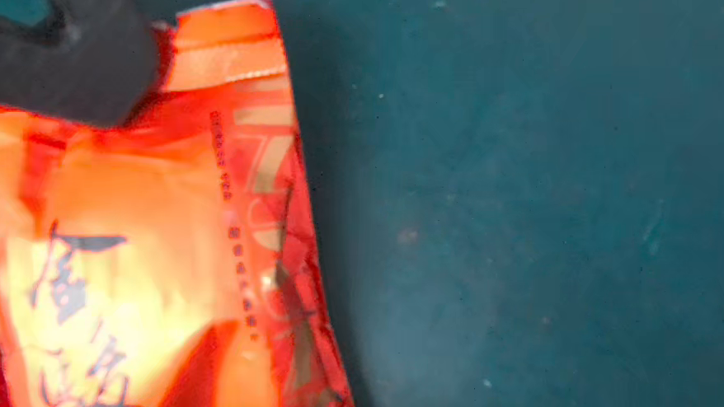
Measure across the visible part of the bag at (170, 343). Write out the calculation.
Actual span ≈ 5.2 cm
Endpoints: (7, 375), (326, 313)
Apparent span = √((326 - 7)² + (375 - 313)²) = 325 px
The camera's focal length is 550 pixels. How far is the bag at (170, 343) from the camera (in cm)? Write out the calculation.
Depth = focal length × actual span / apparent span = 550 × 5.2 / 325 = 8.8 cm
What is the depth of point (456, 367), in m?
0.11
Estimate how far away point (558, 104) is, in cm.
11.4
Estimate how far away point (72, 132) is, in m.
0.09
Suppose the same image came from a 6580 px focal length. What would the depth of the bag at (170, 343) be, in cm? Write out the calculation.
Depth = focal length × actual span / apparent span = 6580 × 5.2 / 325 = 105.3 cm
